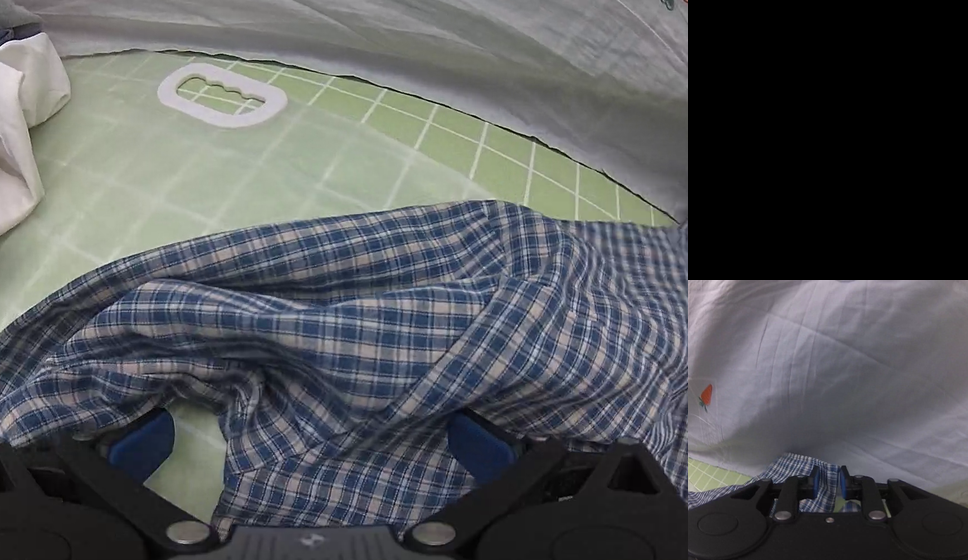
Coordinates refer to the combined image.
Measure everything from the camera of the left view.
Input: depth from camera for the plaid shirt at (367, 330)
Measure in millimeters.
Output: It's about 130 mm away.
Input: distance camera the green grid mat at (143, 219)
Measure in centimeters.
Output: I'd say 20.3 cm.
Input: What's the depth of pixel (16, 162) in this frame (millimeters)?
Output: Close to 176 mm.
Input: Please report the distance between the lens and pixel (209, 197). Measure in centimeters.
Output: Somewhere near 21.4 cm.
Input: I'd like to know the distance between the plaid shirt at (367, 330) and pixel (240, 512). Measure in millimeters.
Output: Around 81 mm.
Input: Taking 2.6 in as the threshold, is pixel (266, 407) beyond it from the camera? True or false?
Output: True
